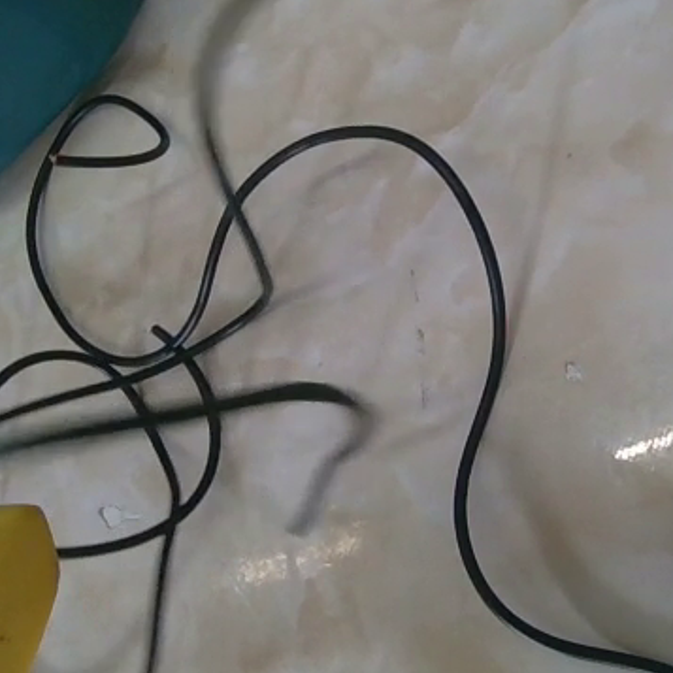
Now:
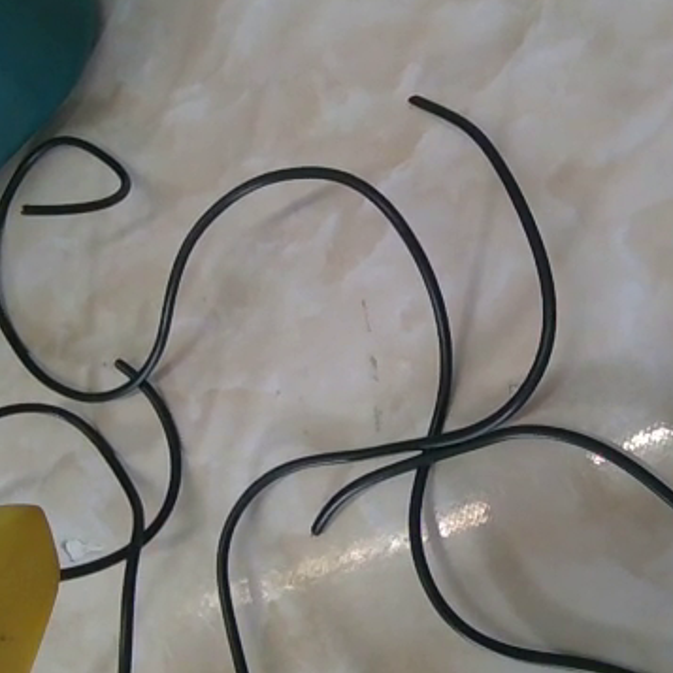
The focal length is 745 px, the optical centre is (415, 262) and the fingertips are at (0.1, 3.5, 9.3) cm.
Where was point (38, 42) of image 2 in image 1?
out of view
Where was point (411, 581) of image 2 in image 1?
[456, 565]
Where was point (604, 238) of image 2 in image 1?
out of view
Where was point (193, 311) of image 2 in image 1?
[234, 277]
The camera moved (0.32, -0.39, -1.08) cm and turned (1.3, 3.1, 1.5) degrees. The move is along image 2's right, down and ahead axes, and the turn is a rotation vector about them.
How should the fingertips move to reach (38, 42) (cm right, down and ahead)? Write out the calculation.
In image 1: out of view, so can't triangulate
Estimated depth ≈ 24.1 cm
Right of the camera = (x - centre x) × depth / focal length = (38 - 415) × 24.1 / 745 = -12.2 cm
Down from the camera = (y - centre y) × depth / focal length = (42 - 262) × 24.1 / 745 = -7.1 cm
From the fingertips = (right, down, depth) - fingertips = (-12.2, -7.1, 24.1) - (0.1, 3.5, 9.3) = (-12.3, -10.6, 14.8) cm
Between the fingers? no
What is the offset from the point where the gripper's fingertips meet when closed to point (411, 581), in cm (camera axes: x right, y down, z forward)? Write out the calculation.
In image 1: (456, 565)
Lens distortion: small
Without the rotation = (456, 565) rotated by (-1.3, -3.1, -1.5) degrees = (424, 584)
Parallax in x = 424 - 411 = 13 px
Pixels from centre = 424 - 415 = 9 px
Depth = (focal length × move right - pixels from centre × move ahead) / parallax = (745 × 0.32 - 9 × (-1.08)) / 13 = (238.4 - (-9.72)) / 13 = 248.12 / 13 = 19.1 cm
Right of the camera = (x - centre x) × depth / focal length = (411 - 415) × 19.1 / 745 = -0.1 cm
Down from the camera = (y - centre y) × depth / focal length = (581 - 262) × 19.1 / 745 = 8.2 cm
From the fingertips = (right, down, depth) - fingertips = (-0.1, 8.2, 19.1) - (0.1, 3.5, 9.3) = (-0.2, 4.7, 9.8) cm
Between the fingers? no
